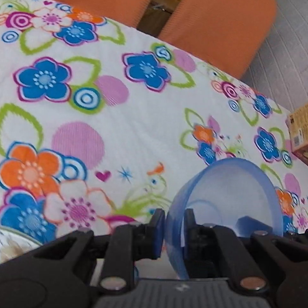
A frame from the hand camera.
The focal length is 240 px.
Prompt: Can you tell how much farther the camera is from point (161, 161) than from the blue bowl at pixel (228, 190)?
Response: Around 12.6 centimeters

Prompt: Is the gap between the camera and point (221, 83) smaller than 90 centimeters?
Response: Yep

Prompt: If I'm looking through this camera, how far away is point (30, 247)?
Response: Around 16.0 centimeters

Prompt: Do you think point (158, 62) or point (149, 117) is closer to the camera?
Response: Point (149, 117)

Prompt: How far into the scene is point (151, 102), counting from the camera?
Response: Around 33.7 centimeters

